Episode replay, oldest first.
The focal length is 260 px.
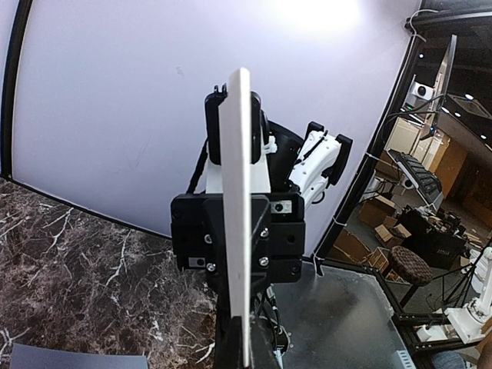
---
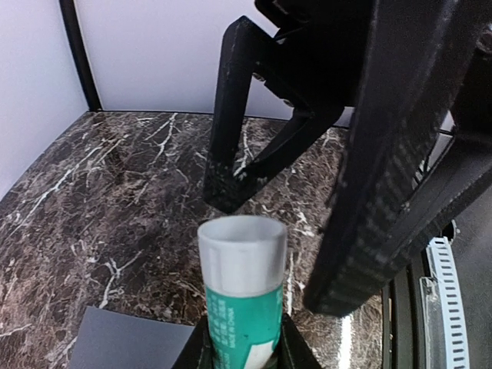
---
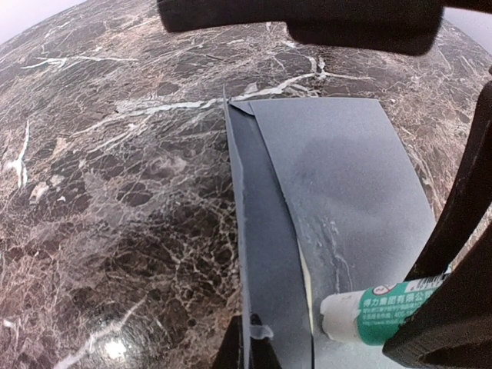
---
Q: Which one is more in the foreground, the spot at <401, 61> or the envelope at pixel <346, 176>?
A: the envelope at pixel <346, 176>
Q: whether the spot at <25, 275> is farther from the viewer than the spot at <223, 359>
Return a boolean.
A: true
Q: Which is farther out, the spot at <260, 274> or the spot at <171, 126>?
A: the spot at <171, 126>
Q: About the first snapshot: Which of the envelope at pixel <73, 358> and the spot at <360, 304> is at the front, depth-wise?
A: the envelope at pixel <73, 358>
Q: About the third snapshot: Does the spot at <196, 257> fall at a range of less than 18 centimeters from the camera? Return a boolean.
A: true
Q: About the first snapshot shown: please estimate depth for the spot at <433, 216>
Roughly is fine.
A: approximately 298 centimeters
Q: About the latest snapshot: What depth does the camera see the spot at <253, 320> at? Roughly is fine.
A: approximately 10 centimeters
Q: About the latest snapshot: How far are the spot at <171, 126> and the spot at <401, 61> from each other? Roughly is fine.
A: approximately 22 centimeters
